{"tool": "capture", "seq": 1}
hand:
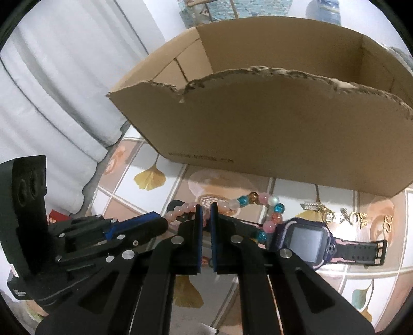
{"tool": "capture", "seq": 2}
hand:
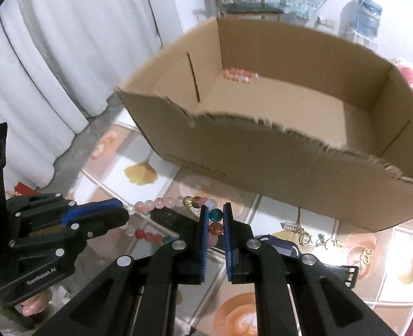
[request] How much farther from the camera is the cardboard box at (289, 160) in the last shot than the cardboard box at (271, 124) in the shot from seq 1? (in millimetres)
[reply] 23 mm
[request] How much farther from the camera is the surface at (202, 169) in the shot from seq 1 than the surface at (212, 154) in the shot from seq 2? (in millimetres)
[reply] 28 mm
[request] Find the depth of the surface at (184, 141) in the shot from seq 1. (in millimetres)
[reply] 137 mm
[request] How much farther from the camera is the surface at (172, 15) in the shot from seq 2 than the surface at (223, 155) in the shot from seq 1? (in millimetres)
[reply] 972 mm
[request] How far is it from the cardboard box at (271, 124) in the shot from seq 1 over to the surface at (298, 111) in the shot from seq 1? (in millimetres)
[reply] 19 mm
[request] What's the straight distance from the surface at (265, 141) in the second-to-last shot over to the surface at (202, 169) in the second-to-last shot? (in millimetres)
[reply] 90 mm
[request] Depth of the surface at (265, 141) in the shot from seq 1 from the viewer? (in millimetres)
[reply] 100 mm
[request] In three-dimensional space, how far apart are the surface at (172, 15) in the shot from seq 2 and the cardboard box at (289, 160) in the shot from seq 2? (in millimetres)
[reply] 1680 mm
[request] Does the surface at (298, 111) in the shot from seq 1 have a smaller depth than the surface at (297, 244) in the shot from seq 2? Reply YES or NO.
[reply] YES
